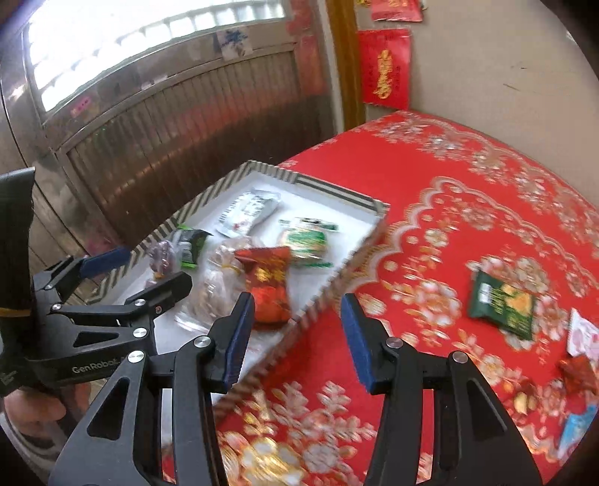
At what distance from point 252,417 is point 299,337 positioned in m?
0.080

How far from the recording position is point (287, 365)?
16.8cm

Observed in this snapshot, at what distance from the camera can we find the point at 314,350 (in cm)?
17.3

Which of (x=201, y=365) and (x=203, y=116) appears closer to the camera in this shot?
(x=201, y=365)

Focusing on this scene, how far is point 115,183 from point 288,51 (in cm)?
52.9

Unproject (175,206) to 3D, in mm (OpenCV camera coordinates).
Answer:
(-295, -94, 500)

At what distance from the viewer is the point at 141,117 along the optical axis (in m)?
0.340

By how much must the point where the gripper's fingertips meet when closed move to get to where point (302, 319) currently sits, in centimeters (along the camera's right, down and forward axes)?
(0.3, 1.8, 3.5)

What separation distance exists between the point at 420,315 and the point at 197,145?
0.529 metres

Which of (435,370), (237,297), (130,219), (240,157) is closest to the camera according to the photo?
(435,370)

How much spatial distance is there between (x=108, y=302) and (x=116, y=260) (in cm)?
12.3

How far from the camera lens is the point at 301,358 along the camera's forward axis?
170mm

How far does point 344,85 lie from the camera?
571mm

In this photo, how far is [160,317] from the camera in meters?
0.212

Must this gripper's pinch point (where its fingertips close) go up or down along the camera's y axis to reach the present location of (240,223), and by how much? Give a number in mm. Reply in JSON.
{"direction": "up", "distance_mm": 62}

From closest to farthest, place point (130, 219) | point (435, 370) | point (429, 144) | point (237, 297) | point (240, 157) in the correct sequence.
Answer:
point (435, 370)
point (237, 297)
point (429, 144)
point (130, 219)
point (240, 157)

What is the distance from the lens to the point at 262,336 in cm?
18.4

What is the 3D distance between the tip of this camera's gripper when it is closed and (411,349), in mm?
71

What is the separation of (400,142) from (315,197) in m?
0.243

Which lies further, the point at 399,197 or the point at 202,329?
the point at 399,197

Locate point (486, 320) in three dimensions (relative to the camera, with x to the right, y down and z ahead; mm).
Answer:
(176, 71, 150)

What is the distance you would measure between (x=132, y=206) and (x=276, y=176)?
363mm

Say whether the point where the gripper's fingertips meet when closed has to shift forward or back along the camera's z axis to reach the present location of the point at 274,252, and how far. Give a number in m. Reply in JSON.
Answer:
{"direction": "forward", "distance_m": 0.066}

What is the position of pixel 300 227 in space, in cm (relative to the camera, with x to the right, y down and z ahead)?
(0.4, -1.7, 23.1)

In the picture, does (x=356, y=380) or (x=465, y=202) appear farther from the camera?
(x=465, y=202)

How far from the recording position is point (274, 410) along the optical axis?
0.144m

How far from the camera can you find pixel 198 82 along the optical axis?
0.373 metres
